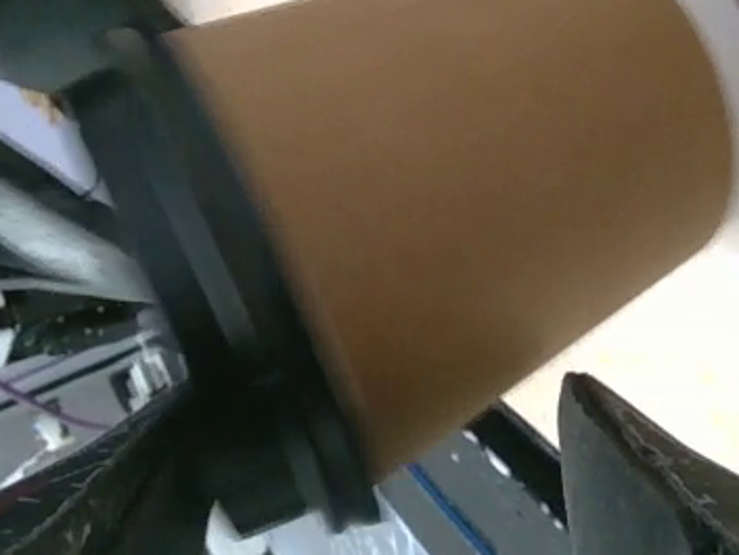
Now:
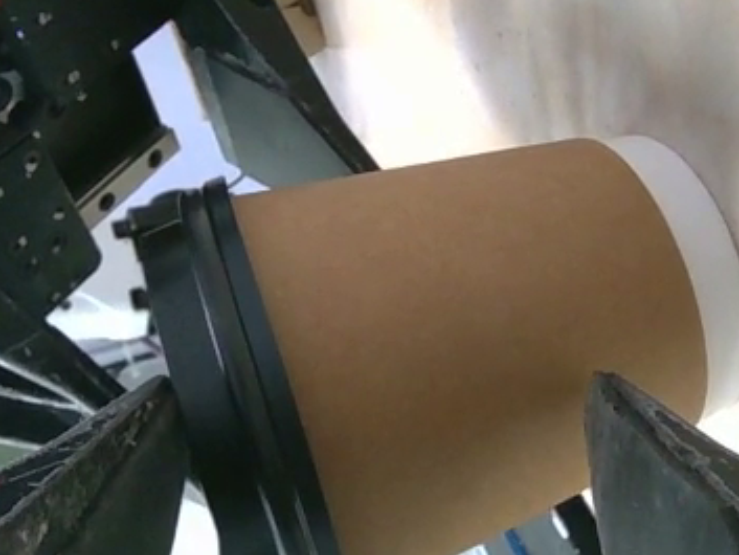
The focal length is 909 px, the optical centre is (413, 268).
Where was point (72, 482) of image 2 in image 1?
on the gripper
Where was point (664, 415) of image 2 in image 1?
on the gripper
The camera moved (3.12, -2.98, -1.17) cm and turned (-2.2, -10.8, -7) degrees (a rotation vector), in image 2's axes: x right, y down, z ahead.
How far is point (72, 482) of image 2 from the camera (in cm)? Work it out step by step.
Match in image 1: it moves with the camera, so can't triangulate
Depth ≈ 9.7 cm
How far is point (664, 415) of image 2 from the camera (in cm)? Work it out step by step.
Match in image 1: it moves with the camera, so can't triangulate
Depth ≈ 12.2 cm
